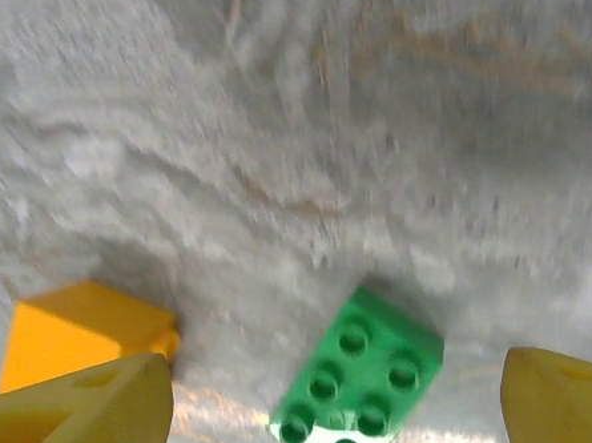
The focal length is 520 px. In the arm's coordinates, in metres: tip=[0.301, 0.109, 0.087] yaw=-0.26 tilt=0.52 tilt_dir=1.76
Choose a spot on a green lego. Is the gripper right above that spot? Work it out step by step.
Green lego: at (375, 362)
Where the gripper would land: (385, 307)
Error right in the picture: about -0.002 m
Error up in the picture: about -0.014 m
Picture right, in the arm's axes = (cos(yaw), sin(yaw)) = (cos(-0.26), sin(-0.26)) = (0.966, -0.257)
Picture up, in the arm's axes = (-sin(yaw), cos(yaw)) = (0.257, 0.966)
Move = error right * picture right + error up * picture up = -0.002 * (0.966, -0.257) + (-0.014) * (0.257, 0.966) = (-0.006, -0.013) m
New position = tip + move = (0.301, 0.109) + (-0.006, -0.013) = (0.295, 0.096) m
Distance to move = sqrt((-0.006)^2 + (-0.013)^2) = 0.014 m
Lined up (within 0.02 m)? 0.014 < 0.02, so yes
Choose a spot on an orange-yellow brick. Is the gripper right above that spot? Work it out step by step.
Orange-yellow brick: at (85, 325)
Where the gripper would land: (385, 307)
Error right in the picture: about -0.089 m
Error up in the picture: about -0.005 m
Picture right, in the arm's axes = (cos(yaw), sin(yaw)) = (cos(-0.26), sin(-0.26)) = (0.966, -0.257)
Picture up, in the arm's axes = (-sin(yaw), cos(yaw)) = (0.257, 0.966)
Move = error right * picture right + error up * picture up = -0.089 * (0.966, -0.257) + (-0.005) * (0.257, 0.966) = (-0.087, 0.018) m
New position = tip + move = (0.301, 0.109) + (-0.087, 0.018) = (0.214, 0.127) m
Distance to move = sqrt((-0.087)^2 + 0.018^2) = 0.089 m
Lined up (within 0.02 m)? 0.089 >= 0.02, so no
